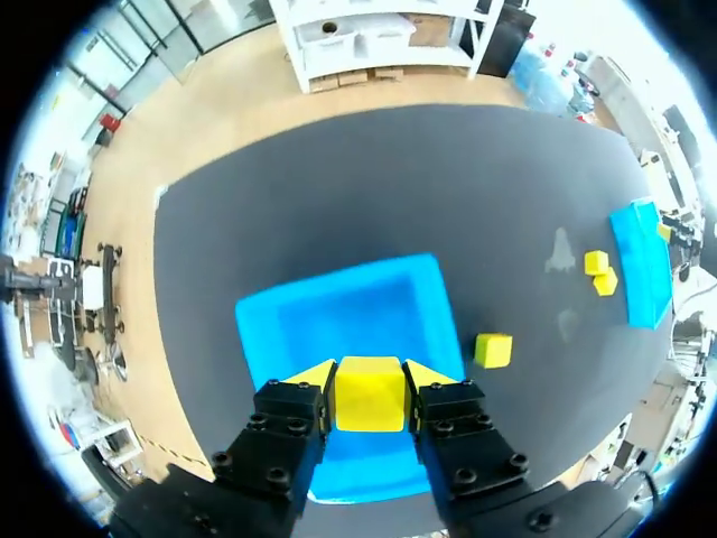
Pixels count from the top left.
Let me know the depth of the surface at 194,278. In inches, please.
9.8
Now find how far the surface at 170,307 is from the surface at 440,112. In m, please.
0.477
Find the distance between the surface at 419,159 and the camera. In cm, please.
26.0
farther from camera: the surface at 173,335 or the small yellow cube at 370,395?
surface at 173,335
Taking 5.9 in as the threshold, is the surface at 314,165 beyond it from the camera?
Yep
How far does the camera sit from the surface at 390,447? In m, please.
0.223
